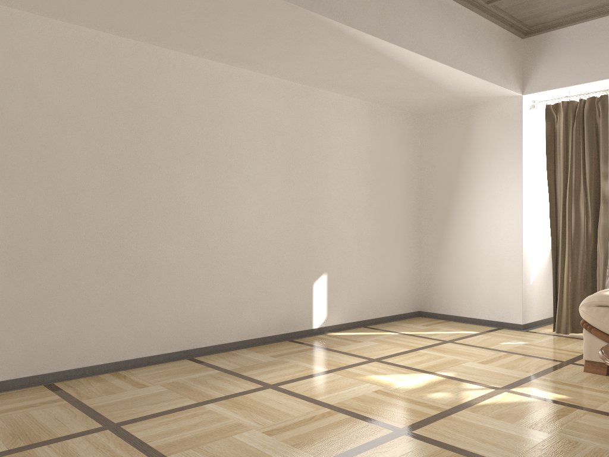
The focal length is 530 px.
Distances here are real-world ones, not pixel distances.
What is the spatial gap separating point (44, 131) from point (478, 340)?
3.82 metres

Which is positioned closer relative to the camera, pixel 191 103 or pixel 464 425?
pixel 464 425

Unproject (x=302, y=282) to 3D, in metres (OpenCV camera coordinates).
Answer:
(-0.02, 0.49, 4.80)

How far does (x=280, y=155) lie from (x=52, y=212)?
1968 mm

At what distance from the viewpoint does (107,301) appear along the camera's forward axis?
3.58 m

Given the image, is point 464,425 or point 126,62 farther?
point 126,62

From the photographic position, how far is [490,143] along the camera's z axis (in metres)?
5.41

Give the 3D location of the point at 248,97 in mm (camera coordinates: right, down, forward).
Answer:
(-468, -1091, 4389)

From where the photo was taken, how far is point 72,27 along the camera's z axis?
3.43 meters

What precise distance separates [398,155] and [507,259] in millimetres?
1577

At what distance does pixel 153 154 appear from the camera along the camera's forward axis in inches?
150

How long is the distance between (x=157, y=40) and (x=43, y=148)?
1.10 m

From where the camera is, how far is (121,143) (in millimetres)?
3647

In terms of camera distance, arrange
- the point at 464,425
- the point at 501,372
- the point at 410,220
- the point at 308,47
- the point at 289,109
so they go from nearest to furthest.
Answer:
the point at 464,425 → the point at 501,372 → the point at 308,47 → the point at 289,109 → the point at 410,220

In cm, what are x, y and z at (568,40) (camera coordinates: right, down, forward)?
(243, -173, 486)

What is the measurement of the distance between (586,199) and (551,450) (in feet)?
10.5

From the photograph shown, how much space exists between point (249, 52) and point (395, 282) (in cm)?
296

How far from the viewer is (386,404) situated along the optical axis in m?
2.92

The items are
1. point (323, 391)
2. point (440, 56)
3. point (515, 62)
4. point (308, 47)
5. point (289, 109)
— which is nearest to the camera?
point (323, 391)

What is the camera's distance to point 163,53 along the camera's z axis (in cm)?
387

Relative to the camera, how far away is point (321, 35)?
11.8ft

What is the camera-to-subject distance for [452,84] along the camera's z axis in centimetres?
478

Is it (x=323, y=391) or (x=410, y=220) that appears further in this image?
(x=410, y=220)
